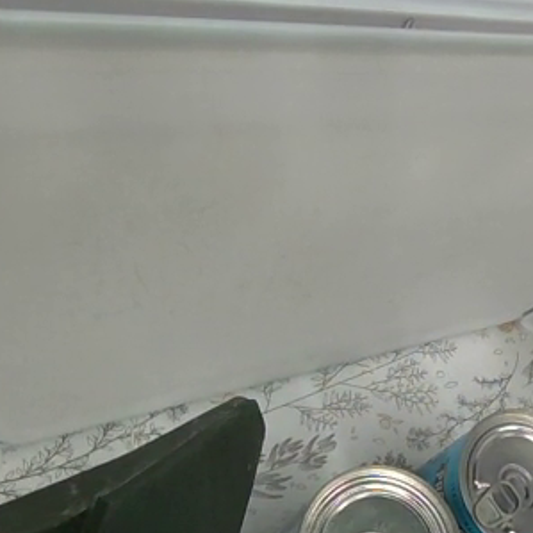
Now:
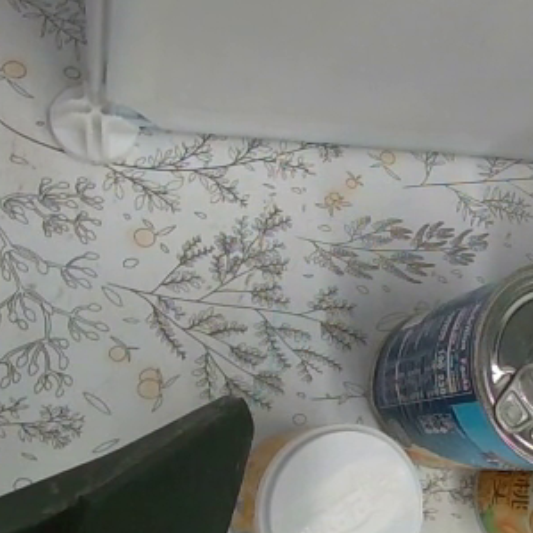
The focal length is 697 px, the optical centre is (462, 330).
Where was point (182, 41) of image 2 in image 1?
[9, 392]
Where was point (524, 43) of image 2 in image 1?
[287, 305]
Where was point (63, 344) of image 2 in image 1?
out of view
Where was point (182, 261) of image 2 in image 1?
out of view
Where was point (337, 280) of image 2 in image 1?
hidden
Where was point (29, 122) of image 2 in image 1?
out of view
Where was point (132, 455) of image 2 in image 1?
on the gripper
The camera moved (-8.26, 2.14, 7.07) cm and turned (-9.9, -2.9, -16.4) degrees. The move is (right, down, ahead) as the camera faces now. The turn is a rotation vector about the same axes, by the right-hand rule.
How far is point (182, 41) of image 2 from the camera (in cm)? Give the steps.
Same point in image 1: (9, 392)
Lens distortion: too large to triangulate
Depth ≈ 25.2 cm
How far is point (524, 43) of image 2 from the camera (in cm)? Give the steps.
Same point in image 1: (287, 305)
Lens distortion: small
Corrected for the turn = (287, 305) rotated by (9.9, 2.9, 16.4) degrees = (351, 140)
Parallax in x = 351 - 524 = -173 px
Pixels from centre = 351 - 462 = -111 px
Depth = (focal length × move right - pixels from centre × move ahead) / parallax = (697 × (-8.26) - (-111) × 7.07) / (-173) = (-5757.22 - (-784.77)) / (-173) = -4972.45 / (-173) = 28.7 cm
